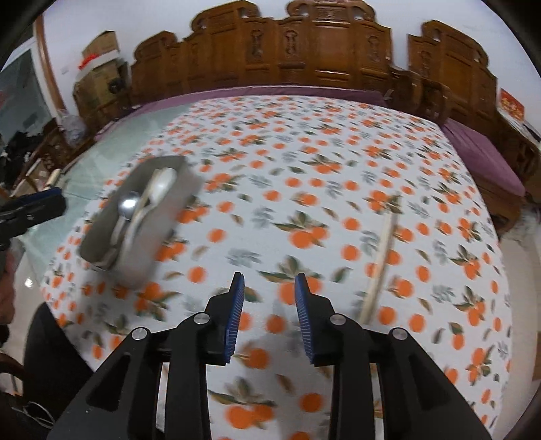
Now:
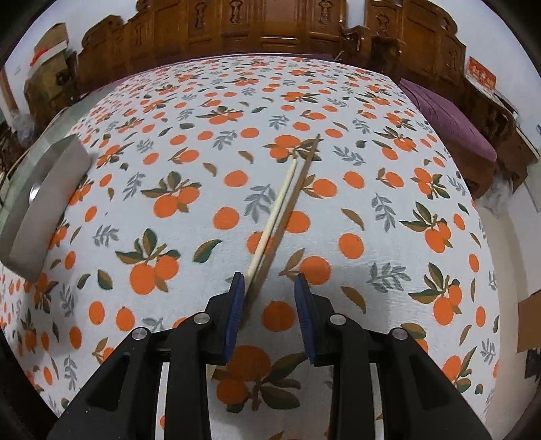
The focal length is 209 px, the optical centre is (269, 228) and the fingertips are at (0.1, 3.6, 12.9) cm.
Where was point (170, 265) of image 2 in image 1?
[315, 284]
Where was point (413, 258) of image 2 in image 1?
[456, 283]
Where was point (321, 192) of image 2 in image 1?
[405, 238]
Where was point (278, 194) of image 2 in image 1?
[381, 239]
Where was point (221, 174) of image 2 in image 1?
[339, 219]
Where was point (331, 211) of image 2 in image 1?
[411, 251]
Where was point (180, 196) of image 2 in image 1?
[313, 233]
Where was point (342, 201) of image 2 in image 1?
[417, 244]
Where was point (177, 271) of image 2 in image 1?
[319, 289]
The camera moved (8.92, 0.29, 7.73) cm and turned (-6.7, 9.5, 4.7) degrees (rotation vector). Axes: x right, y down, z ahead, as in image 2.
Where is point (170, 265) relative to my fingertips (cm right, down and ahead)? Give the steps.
Match in image 1: (315, 284)
Lens distortion: too large to triangulate
Estimated depth ≈ 14.1 cm
Right of the camera ≈ -7.3 cm
Down from the camera ≈ 2.7 cm
From the fingertips = (right, down, depth) - fingertips = (-7.3, 2.7, 14.1) - (0.1, 3.6, 12.9) = (-7.4, -0.9, 1.2) cm
Would closing now pinch that exact spot? no
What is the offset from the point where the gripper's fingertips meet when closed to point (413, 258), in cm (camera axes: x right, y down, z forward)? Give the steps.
Match in image 1: (456, 283)
Lens distortion: too large to triangulate
Estimated depth ≈ 14.1 cm
Right of the camera ≈ 12.0 cm
Down from the camera ≈ 2.5 cm
From the fingertips = (right, down, depth) - fingertips = (12.0, 2.5, 14.1) - (0.1, 3.6, 12.9) = (11.9, -1.1, 1.2) cm
Would closing now pinch that exact spot? no
